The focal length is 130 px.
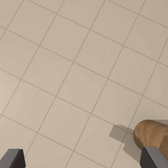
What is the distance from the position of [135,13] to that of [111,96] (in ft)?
0.405

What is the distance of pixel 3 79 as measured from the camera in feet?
0.585

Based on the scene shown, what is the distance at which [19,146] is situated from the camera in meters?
0.170

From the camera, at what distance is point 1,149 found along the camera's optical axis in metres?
0.170

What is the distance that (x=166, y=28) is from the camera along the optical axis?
191 mm

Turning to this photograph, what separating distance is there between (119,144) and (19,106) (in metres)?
0.140

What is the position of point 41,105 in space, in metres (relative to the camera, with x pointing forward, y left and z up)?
(0.176, 0.056, -0.028)

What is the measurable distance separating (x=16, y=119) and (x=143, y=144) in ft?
0.513

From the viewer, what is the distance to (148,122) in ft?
0.538

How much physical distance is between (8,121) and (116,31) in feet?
0.620

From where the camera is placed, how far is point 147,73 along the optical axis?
0.604ft

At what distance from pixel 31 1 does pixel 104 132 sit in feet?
0.679

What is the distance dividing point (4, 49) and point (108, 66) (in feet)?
0.473

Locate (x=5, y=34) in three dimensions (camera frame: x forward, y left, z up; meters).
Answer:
(0.185, 0.109, 0.068)

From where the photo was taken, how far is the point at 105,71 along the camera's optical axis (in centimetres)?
18.3

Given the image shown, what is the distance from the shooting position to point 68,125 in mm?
174

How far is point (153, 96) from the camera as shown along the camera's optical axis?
0.181 meters

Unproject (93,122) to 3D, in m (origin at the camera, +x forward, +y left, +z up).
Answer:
(0.176, -0.012, -0.051)
